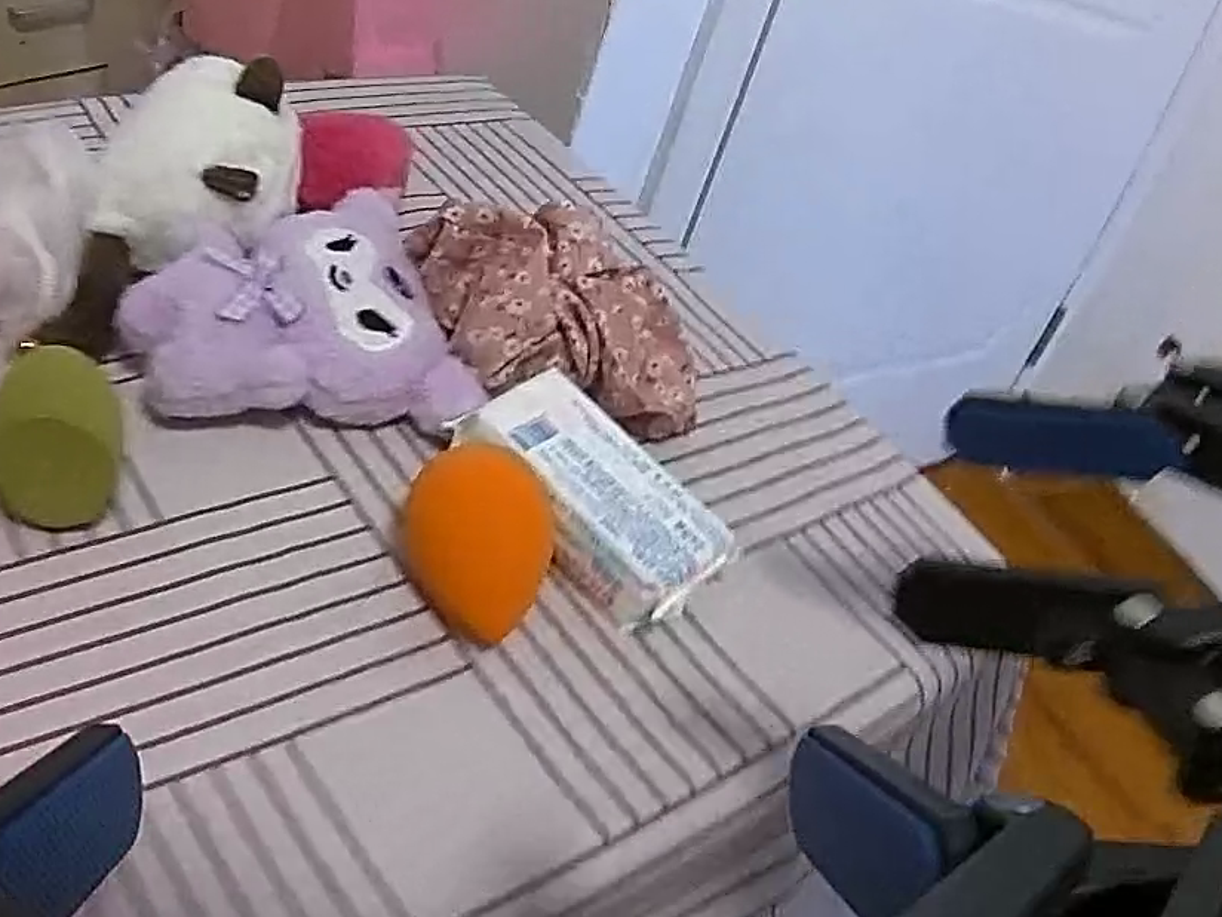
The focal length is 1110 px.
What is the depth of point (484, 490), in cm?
29.0
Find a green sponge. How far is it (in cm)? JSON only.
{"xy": [57, 441], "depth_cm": 27.5}
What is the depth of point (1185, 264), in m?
1.242
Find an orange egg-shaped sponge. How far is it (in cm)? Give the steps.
Pixel: (479, 530)
Edges: (437, 614), (517, 455)
Size in the image = √((517 - 437)² + (614 - 455)²) = 178 px
Actual size ≈ 4.7 cm
Distance = focal length × actual size / size in the image = 1110 × 4.7 / 178 = 29.3 cm
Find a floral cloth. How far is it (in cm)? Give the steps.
Pixel: (576, 307)
Edges: (484, 203), (635, 435)
Size in the image = √((635 - 484)² + (435 - 203)²) = 277 px
Actual size ≈ 9.3 cm
Distance = focal length × actual size / size in the image = 1110 × 9.3 / 277 = 37.3 cm
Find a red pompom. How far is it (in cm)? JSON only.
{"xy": [353, 152], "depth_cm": 41.1}
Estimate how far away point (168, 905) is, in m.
0.224
